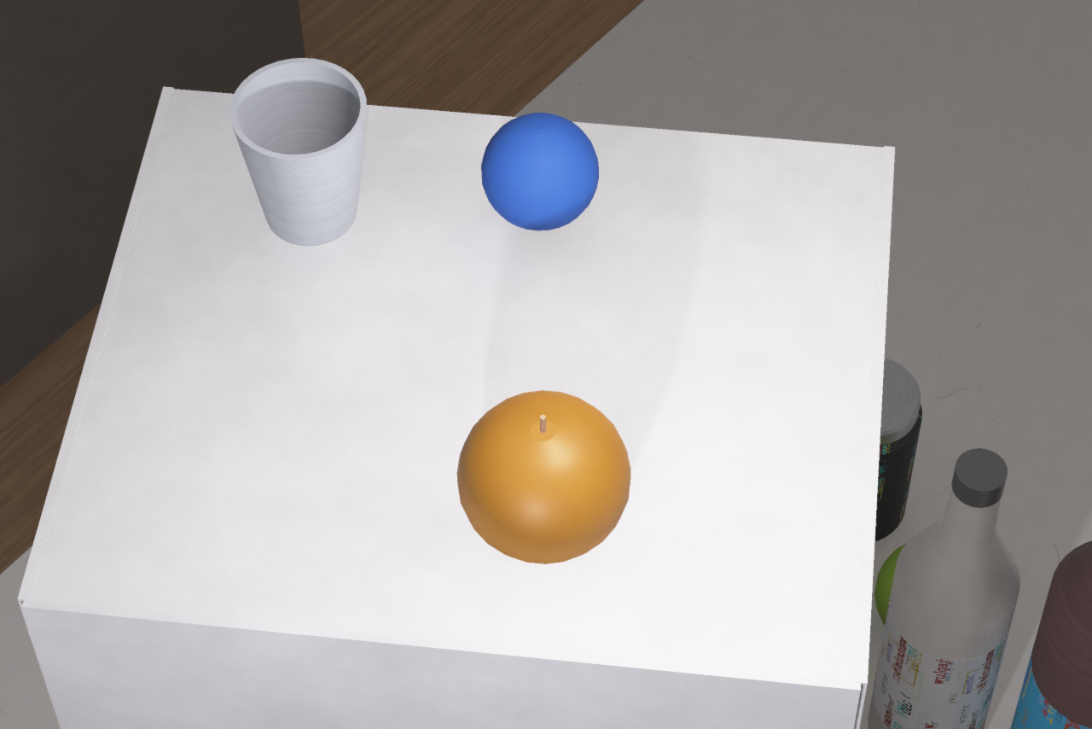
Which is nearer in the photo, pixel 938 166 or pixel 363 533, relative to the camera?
pixel 363 533

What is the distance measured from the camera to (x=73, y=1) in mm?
2639

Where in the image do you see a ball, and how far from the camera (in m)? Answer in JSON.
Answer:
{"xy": [540, 172], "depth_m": 1.227}

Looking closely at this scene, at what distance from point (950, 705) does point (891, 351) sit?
364mm

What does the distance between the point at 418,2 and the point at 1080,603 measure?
1.944m

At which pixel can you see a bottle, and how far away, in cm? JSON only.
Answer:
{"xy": [949, 610], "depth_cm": 153.6}

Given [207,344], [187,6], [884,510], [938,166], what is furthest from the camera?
[187,6]

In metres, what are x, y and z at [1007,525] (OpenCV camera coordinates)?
(0.326, 0.113, 1.807)

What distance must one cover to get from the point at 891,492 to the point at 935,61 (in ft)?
1.553

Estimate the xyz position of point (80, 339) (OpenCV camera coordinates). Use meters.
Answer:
(-0.534, -0.029, 2.945)

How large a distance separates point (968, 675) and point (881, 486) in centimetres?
18.9

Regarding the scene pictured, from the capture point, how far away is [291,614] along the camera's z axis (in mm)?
1140

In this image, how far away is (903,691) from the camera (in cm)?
162.1

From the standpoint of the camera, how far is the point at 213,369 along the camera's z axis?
4.009 feet

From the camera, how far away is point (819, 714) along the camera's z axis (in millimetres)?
1135

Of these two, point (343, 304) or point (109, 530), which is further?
point (343, 304)

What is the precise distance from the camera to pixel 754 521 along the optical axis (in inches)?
45.93

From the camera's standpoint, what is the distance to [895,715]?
164.9 cm

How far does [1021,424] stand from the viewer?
1859 mm
